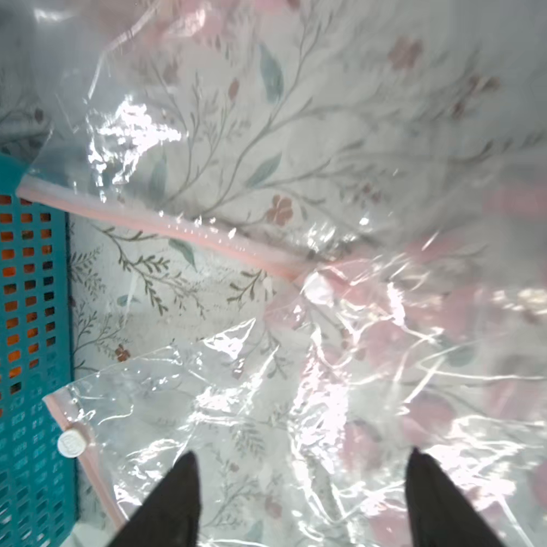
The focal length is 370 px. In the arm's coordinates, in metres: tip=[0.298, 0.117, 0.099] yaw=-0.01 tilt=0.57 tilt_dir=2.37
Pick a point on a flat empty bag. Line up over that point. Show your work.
Flat empty bag: pixel (256, 399)
Where the gripper would land: (392, 361)
Offset right in the image ≈ -0.082 m
Offset up in the image ≈ -0.034 m
Image right, in the arm's axes = (cos(yaw), sin(yaw)) = (cos(-0.01), sin(-0.01)) = (1.000, -0.010)
Image up, in the arm's axes = (-sin(yaw), cos(yaw)) = (0.010, 1.000)
Move = offset right × image right + offset up × image up = -0.082 × (1.000, -0.010) + (-0.034) × (0.010, 1.000) = (-0.082, -0.033) m
Target = tip + move = (0.298, 0.117) + (-0.082, -0.033) = (0.216, 0.084) m
Distance to move = √((-0.082)² + (-0.033)²) = 0.088 m
Lined up already (within 0.02 m)? 0.088 ≥ 0.02, so no
